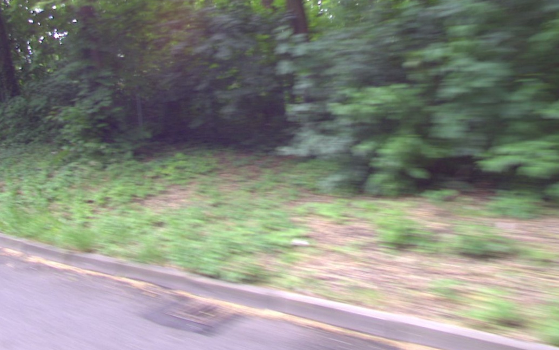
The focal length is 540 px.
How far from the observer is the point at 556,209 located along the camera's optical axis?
19.0 ft

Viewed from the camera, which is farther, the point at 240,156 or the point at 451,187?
the point at 240,156

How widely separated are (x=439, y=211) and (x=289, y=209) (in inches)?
72.6

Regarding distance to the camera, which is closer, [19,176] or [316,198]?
[316,198]

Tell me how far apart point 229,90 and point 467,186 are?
5241mm

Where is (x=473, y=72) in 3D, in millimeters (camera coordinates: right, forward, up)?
(2306, 6869, 1217)

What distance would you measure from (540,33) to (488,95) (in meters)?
1.39

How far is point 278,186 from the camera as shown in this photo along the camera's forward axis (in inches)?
312

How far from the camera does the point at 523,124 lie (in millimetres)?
5929

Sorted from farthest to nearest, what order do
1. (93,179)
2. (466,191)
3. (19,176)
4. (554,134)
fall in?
(19,176), (93,179), (466,191), (554,134)

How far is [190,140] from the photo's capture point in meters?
12.7

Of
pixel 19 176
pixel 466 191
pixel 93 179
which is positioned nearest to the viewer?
pixel 466 191

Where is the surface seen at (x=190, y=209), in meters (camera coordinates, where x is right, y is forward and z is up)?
(-1.23, 7.36, -0.45)

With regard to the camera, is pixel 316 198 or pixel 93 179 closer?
pixel 316 198

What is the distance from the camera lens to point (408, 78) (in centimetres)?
755

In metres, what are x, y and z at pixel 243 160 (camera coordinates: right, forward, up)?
(-0.70, 10.28, 0.27)

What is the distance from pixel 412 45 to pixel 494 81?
2.12 metres

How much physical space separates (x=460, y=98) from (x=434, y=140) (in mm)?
800

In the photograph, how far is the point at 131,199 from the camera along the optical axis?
27.9 feet

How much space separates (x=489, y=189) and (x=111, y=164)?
6817mm

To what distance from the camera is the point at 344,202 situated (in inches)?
267

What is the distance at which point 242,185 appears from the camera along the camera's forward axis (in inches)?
341

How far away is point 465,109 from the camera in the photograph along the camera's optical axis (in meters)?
6.12
